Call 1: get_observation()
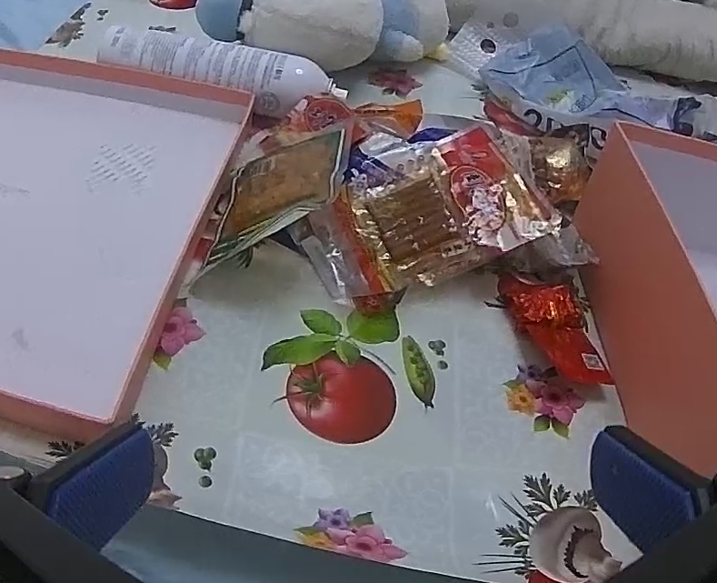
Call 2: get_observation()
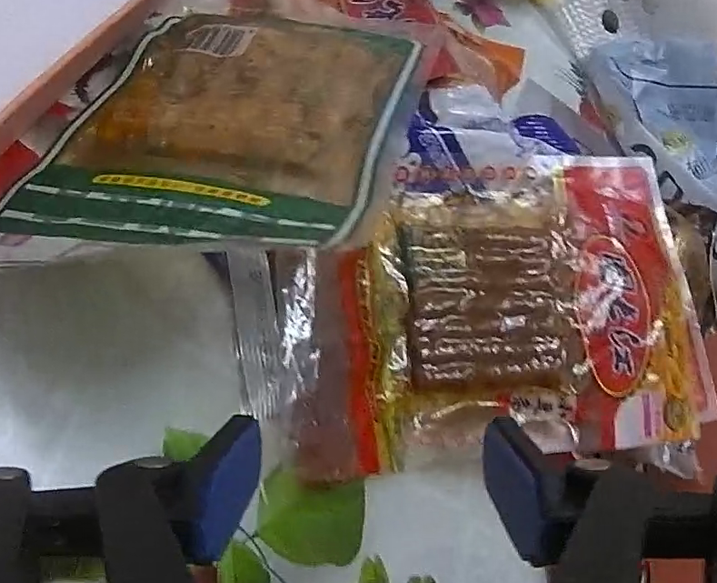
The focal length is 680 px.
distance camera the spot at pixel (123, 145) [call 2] The depth is 17.7 cm.
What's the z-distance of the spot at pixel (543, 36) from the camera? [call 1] Depth: 70.8 cm.
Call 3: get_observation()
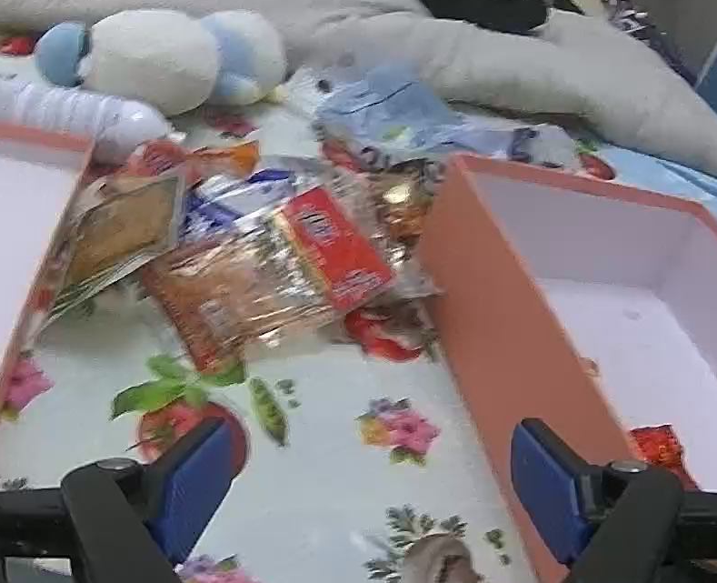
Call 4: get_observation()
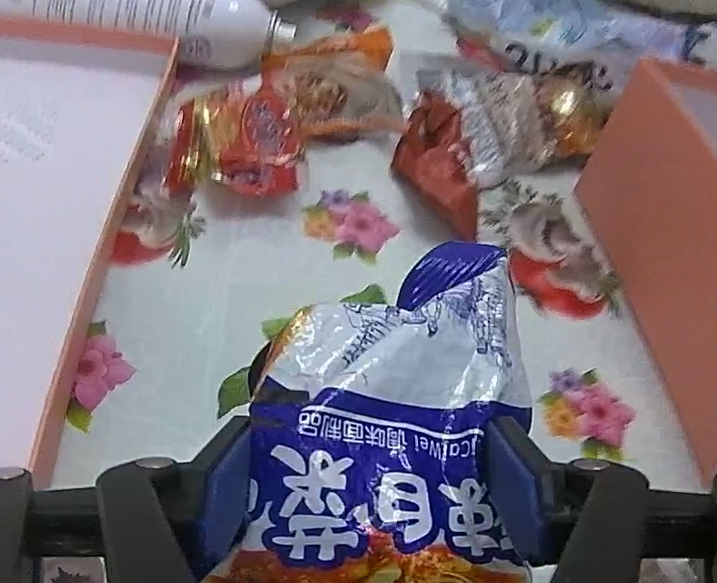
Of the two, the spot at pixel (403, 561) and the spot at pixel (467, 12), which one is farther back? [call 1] The spot at pixel (467, 12) is farther.
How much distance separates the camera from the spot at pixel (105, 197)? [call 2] I'd estimate 15.7 cm.
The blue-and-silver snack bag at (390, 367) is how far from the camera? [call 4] The blue-and-silver snack bag at (390, 367) sits about 15.1 cm away.
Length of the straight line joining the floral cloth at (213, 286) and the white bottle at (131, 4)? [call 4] Best guess: 21.8 cm.
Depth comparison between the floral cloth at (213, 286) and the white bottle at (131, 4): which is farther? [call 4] The white bottle is the more distant one.
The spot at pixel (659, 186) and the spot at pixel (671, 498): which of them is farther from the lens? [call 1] The farther one is the spot at pixel (659, 186).
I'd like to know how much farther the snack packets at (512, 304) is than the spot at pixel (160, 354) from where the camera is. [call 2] Estimated 3.3 cm.
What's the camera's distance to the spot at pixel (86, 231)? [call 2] The depth is 14.4 cm.
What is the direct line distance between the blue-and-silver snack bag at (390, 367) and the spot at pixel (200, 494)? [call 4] approx 6.0 cm
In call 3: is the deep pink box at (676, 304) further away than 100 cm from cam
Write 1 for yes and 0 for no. 0
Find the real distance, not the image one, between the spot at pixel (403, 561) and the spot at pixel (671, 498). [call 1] 26.3 cm or so.
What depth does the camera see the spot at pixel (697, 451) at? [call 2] It's about 27.9 cm away.
